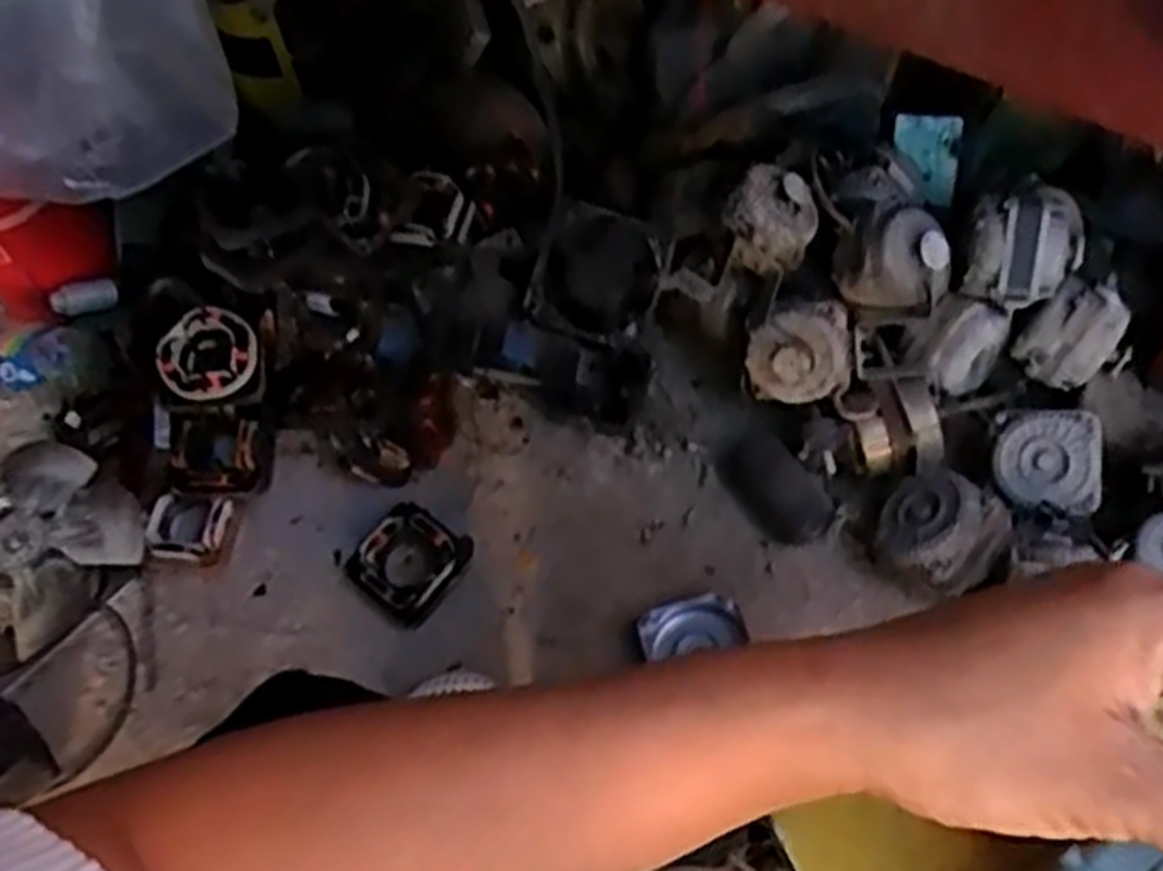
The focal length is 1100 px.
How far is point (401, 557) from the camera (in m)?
0.911
